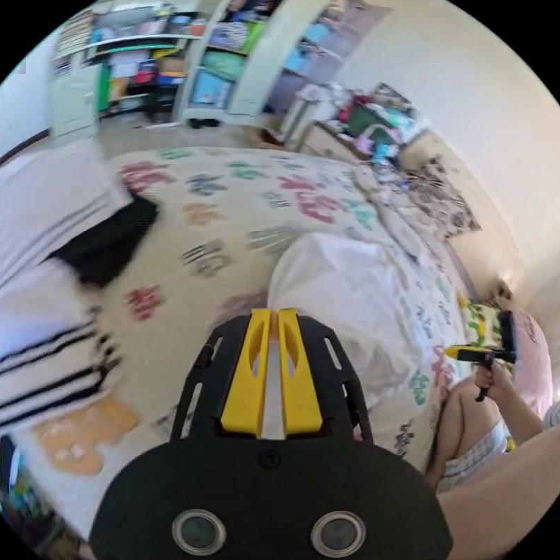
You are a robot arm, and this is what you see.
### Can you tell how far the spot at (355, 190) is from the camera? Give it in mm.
898mm.

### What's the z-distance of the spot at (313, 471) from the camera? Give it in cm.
3.6cm.

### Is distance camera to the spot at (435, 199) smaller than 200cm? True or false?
True.

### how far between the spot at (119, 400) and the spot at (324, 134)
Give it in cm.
213.9cm.

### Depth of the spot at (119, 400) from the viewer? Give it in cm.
17.0cm.

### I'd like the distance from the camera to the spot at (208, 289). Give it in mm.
303mm.

